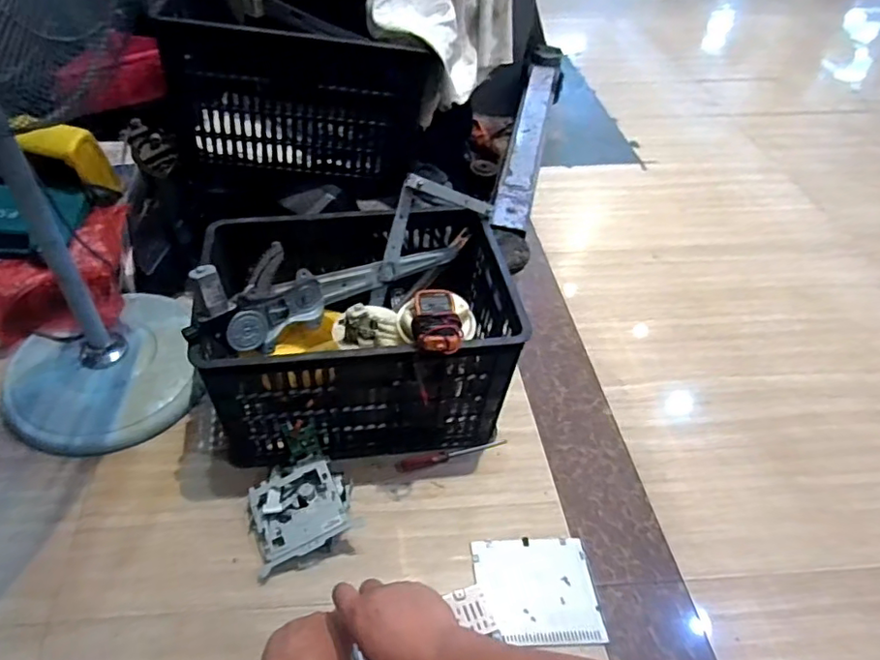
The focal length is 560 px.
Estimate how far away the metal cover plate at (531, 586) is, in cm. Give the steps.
Edges: (475, 583), (593, 584)
Real size: about 17.9 cm
Size in the image = sqrt((593 - 475)^2 + (584 - 583)^2) = 118 px
Distance = focal length * real size / size in the image = 560 * 17.9 / 118 = 84.9 cm
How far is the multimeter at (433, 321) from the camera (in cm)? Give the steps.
Edges: (436, 290), (436, 353)
Real size: about 9.3 cm
Size in the image = 353 - 290 = 63 px
Distance = focal length * real size / size in the image = 560 * 9.3 / 63 = 82.7 cm
